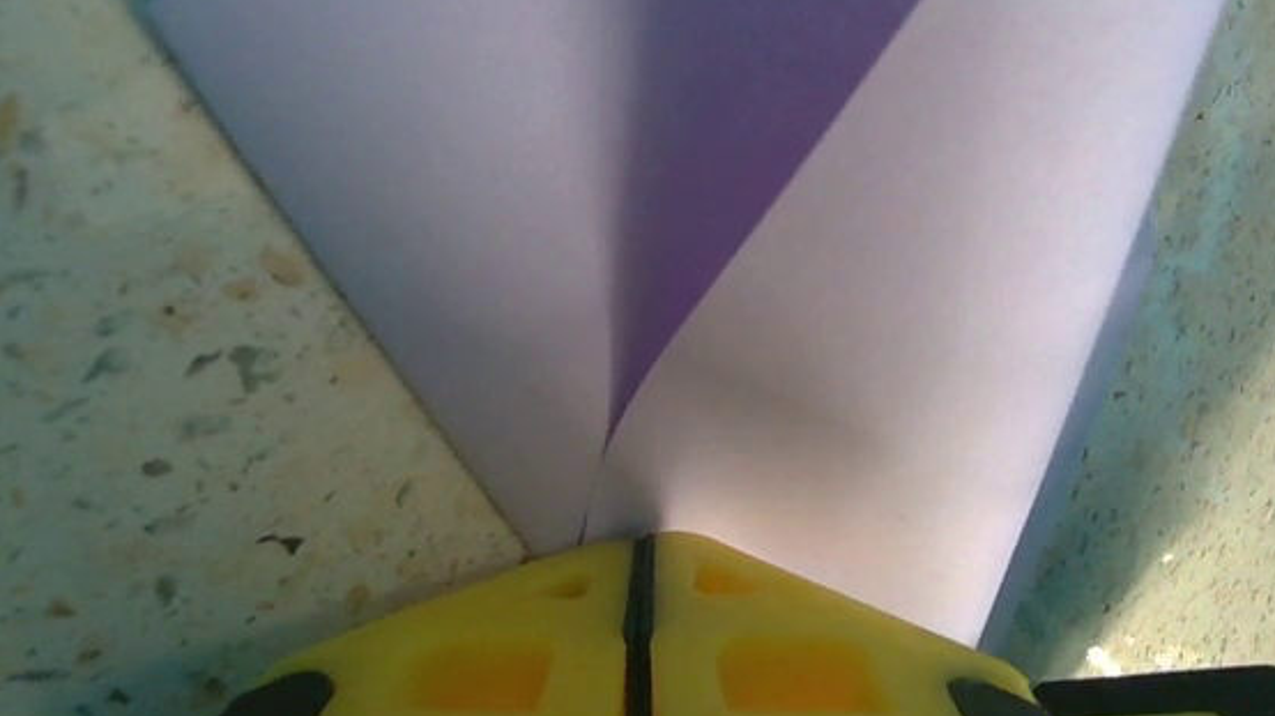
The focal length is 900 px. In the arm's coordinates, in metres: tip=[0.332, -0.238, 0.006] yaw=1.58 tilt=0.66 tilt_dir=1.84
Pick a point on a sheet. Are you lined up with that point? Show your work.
Sheet: pixel (806, 162)
Where the gripper would land if lowered vertically: (634, 577)
Error right in the image ~ 0.020 m
Error up in the image ~ 0.042 m
Image right, in the arm's axes = (cos(yaw), sin(yaw)) = (cos(1.58), sin(1.58)) = (-0.009, 1.000)
Image up, in the arm's axes = (-sin(yaw), cos(yaw)) = (-1.000, -0.009)
Move = error right * image right + error up * image up = 0.020 * (-0.009, 1.000) + 0.042 * (-1.000, -0.009) = (-0.042, 0.020) m
Goal = tip + move = (0.332, -0.238) + (-0.042, 0.020) = (0.290, -0.218) m
Length of the move = sqrt((-0.042)**2 + 0.020**2) = 0.047 m
Lined up (within 0.02 m)? 0.047 >= 0.02, so no
